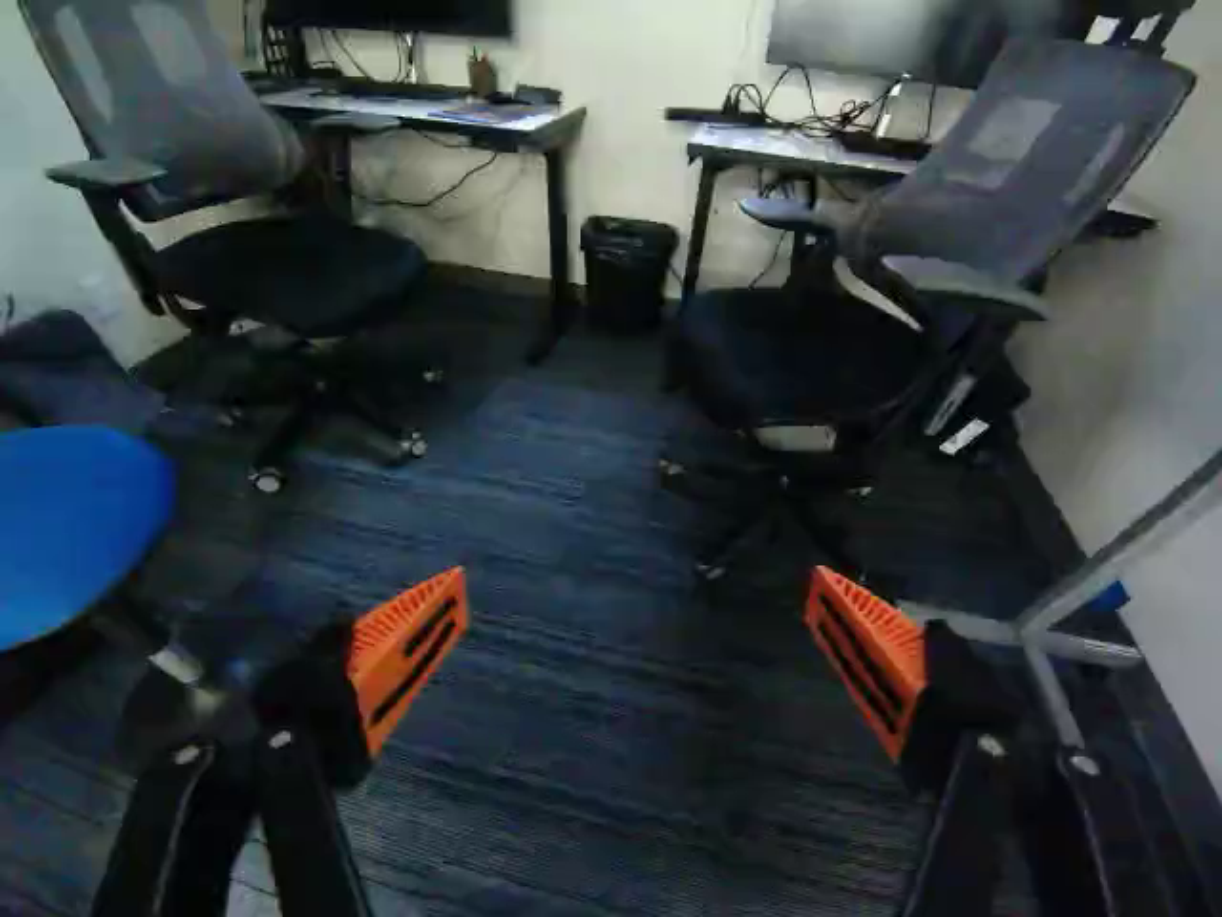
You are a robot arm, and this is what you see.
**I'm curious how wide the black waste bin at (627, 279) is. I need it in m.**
about 0.33 m

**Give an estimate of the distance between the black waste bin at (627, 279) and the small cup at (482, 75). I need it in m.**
about 0.84 m

